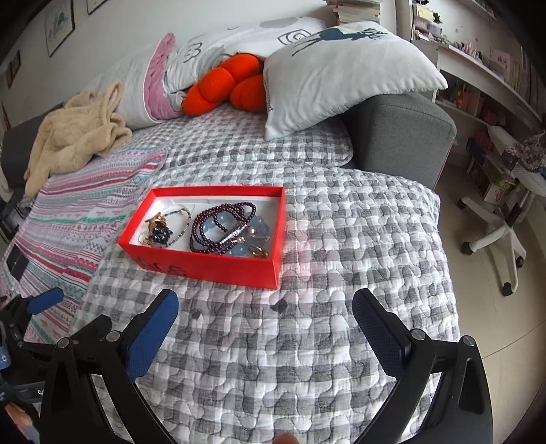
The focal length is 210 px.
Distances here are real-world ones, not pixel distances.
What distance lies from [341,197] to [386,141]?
0.503 ft

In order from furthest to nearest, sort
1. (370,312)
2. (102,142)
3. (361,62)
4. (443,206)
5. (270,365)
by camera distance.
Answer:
(443,206) > (102,142) > (361,62) > (270,365) > (370,312)

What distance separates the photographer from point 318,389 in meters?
0.136

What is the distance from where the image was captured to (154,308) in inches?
3.16

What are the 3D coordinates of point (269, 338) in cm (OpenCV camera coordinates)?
(0.2, 9.9, 17.5)

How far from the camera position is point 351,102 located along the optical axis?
1.017 ft

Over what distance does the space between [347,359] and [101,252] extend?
0.448 m

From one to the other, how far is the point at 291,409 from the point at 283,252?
0.165m

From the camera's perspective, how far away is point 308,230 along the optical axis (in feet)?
0.824

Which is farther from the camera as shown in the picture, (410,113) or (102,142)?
(102,142)

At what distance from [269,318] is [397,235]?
0.185 metres

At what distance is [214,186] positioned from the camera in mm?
235

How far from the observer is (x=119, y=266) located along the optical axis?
0.791 ft

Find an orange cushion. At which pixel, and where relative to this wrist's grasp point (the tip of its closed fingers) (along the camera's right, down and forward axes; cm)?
(222,85), offset (-14.7, -51.0, 42.8)

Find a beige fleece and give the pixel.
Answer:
(75, 137)

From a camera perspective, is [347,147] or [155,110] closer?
[347,147]

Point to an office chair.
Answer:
[495,236]

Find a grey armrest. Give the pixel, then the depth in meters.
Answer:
(403,133), 0.279 meters

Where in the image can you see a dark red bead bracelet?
(218, 222)

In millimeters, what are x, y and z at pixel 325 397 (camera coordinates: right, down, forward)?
(49, 142, 131)

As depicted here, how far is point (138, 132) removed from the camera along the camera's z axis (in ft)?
2.394

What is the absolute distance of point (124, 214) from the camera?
367 millimetres
